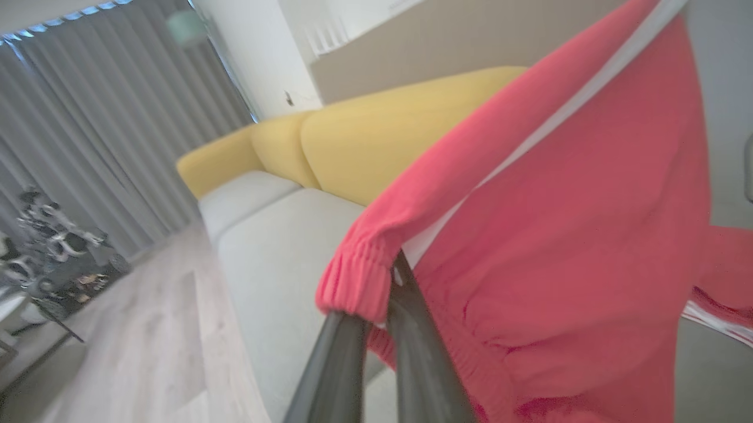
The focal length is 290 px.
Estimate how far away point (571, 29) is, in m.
0.60
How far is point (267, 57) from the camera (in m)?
1.95
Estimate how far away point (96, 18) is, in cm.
235.7
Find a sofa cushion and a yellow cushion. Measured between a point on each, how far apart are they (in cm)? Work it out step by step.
Sofa cushion: at (249, 198), depth ≈ 166.3 cm
Yellow cushion: at (367, 134), depth ≈ 90.3 cm
Offset in the image plane ≈ 71.9 cm
Depth offset = 166.3 - 90.3 = 76.0 cm
Straight-line distance = √(offset in the image plane² + depth offset²) = √(71.9² + 76.0²) = 104.6 cm
